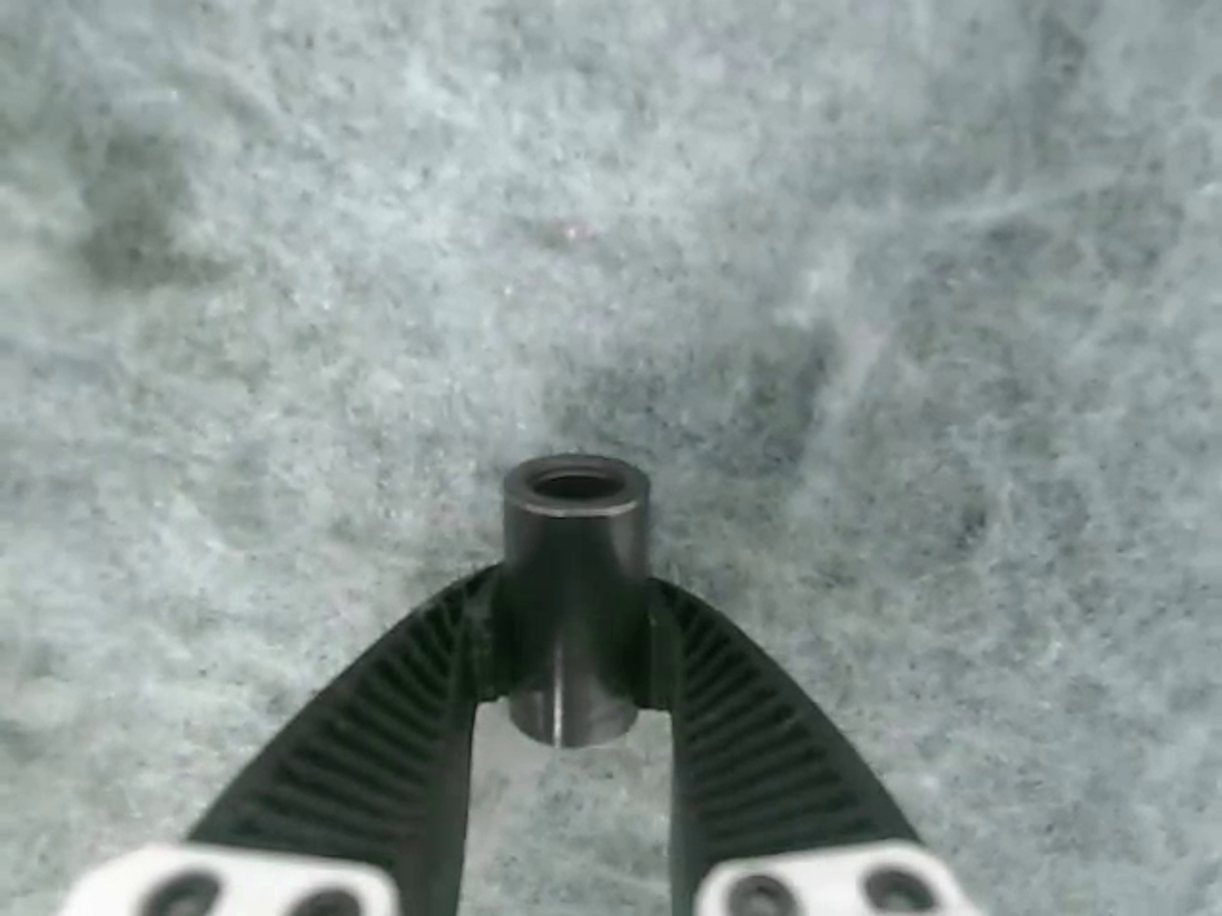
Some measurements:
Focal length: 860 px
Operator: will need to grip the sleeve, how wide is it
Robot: 0.8 inches
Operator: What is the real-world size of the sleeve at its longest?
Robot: 1.6 inches
